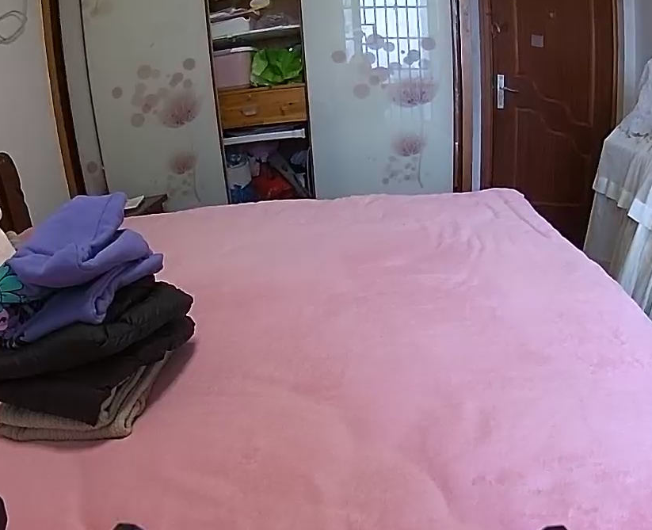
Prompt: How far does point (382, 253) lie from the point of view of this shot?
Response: ~120.1 cm

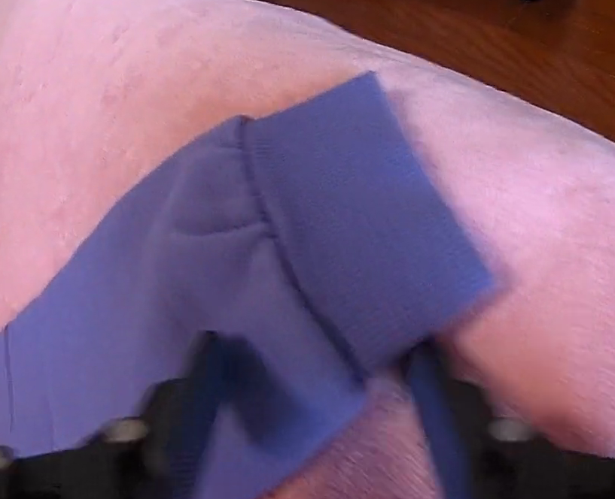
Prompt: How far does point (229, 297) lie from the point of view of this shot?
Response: ~13.4 cm

